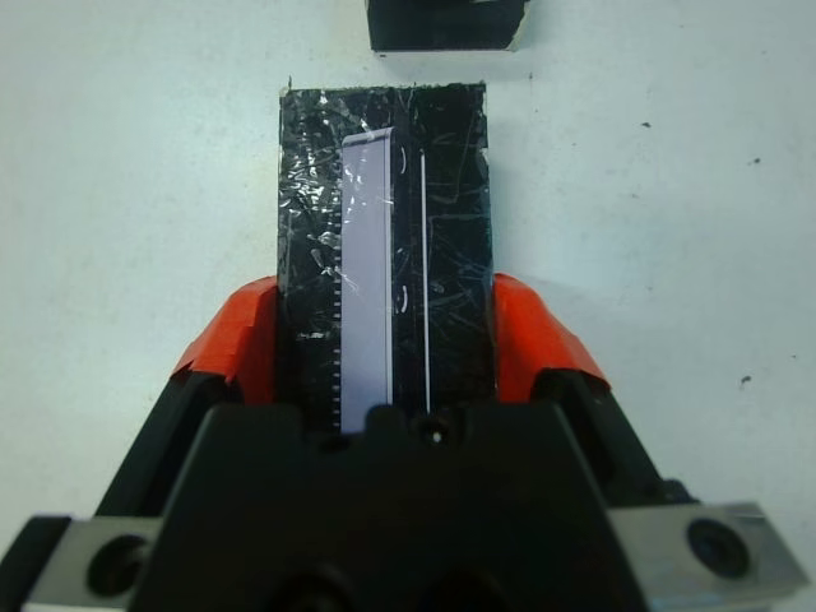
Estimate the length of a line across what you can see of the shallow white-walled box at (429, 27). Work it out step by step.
Real size ≈ 5.2 cm
Opposite edges: (369, 27), (522, 27)
Size in the image = 522 - 369 = 153 px
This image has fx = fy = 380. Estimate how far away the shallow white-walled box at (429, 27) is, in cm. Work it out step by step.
Distance = focal length * real size / size in the image = 380 * 5.2 / 153 = 12.9 cm
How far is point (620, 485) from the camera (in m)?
0.060
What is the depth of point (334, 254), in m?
0.109
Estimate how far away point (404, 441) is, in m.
0.055
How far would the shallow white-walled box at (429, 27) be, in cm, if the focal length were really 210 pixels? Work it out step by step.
Distance = focal length * real size / size in the image = 210 * 5.2 / 153 = 7.1 cm
